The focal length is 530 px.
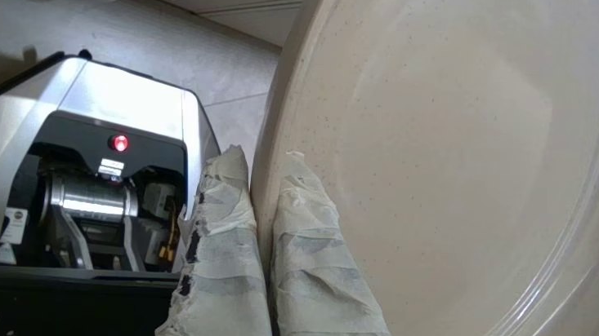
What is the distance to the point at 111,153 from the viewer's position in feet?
2.85

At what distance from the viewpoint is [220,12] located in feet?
3.34

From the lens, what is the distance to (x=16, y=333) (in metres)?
0.22

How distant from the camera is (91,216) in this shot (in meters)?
0.91

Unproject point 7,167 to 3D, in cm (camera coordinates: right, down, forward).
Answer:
(-45.8, -0.2, 77.0)

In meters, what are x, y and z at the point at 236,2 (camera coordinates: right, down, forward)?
(-0.114, -0.289, 0.936)

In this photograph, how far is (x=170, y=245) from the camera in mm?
995

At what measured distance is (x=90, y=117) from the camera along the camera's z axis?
832 mm

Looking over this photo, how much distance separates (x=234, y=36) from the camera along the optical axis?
125.2cm

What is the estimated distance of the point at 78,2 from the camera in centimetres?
101.7

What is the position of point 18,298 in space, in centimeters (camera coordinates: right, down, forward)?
(-12.4, 5.8, 21.4)

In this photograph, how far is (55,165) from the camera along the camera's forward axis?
0.86m
